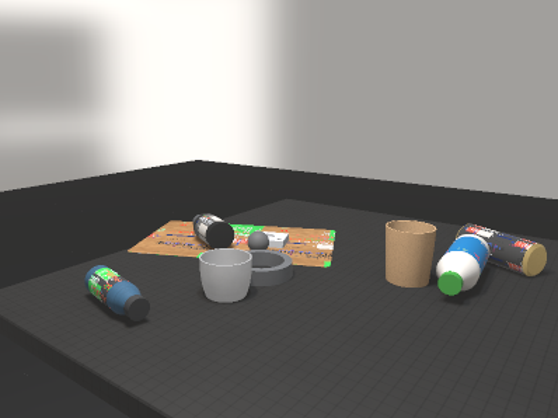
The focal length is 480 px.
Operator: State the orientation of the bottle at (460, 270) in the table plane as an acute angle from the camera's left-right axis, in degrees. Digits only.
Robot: 61
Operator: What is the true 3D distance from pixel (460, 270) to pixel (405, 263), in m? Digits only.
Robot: 0.07
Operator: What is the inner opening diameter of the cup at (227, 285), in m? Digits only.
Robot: 0.07
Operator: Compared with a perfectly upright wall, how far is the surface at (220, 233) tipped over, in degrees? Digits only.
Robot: 1
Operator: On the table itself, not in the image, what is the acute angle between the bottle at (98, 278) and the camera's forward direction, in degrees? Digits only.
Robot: 43
